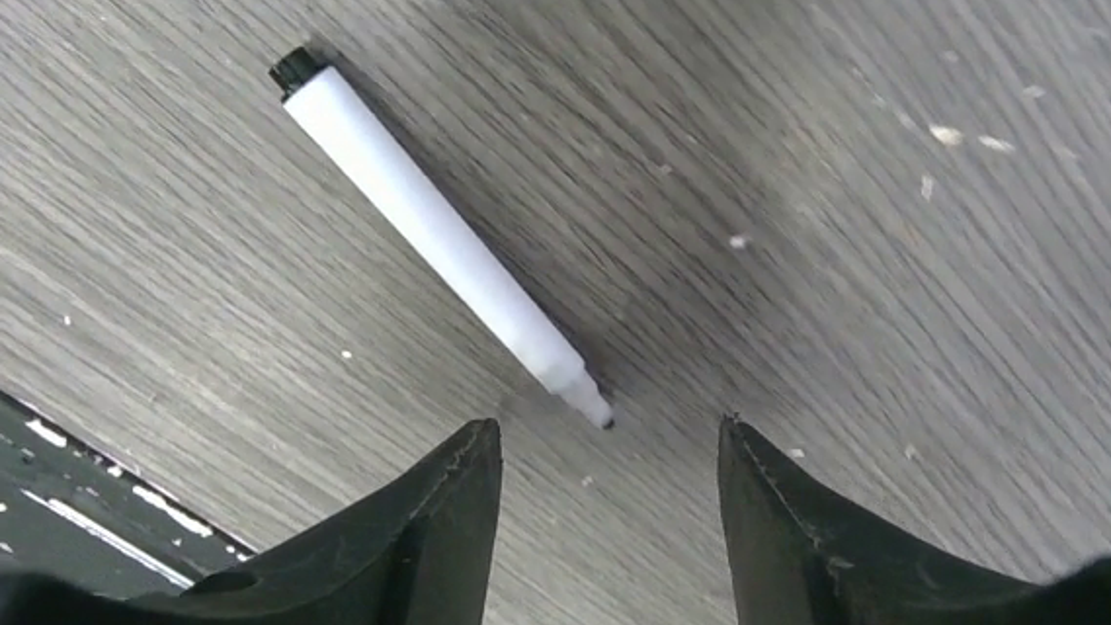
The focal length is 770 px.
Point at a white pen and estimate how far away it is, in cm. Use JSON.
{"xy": [319, 96], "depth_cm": 11.7}
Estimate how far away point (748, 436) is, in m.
0.131
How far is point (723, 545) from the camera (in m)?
0.172
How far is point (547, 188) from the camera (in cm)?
13.2
